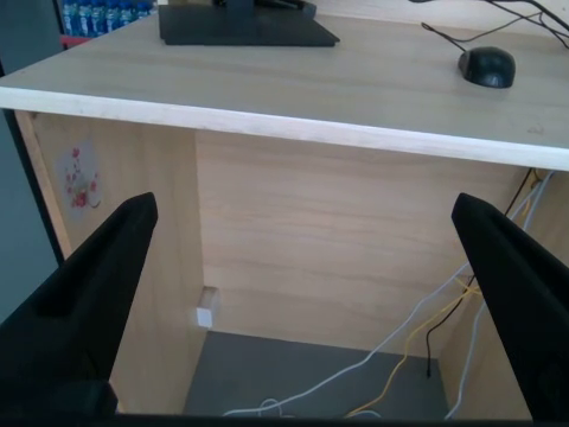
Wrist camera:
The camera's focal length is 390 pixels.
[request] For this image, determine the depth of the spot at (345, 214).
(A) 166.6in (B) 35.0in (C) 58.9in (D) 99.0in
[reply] (B)
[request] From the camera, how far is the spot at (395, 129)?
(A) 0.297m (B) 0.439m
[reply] (A)
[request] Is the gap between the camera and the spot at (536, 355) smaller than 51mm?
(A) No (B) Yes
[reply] (A)
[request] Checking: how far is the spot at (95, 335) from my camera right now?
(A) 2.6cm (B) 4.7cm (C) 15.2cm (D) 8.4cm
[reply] (D)
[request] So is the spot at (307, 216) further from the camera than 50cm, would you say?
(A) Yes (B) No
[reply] (A)
